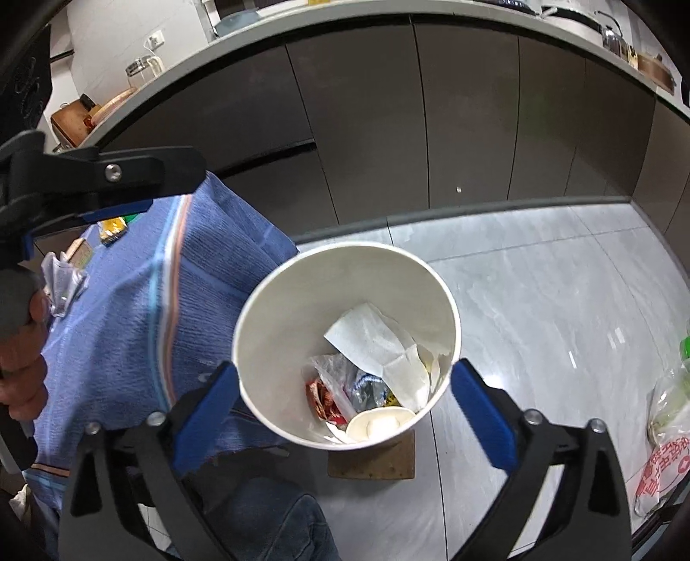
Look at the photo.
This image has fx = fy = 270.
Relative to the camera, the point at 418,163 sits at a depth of 76.0 centimetres.
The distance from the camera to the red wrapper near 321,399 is 32.4 centimetres.
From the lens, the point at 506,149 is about 69.4 centimetres away.
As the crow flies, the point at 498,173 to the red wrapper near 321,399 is 91.4 centimetres.
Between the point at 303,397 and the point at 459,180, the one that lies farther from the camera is the point at 459,180.
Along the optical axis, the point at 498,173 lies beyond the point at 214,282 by 55.6 centimetres.
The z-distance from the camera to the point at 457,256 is 82.5 centimetres.
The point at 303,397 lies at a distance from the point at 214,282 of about 19.3 centimetres.
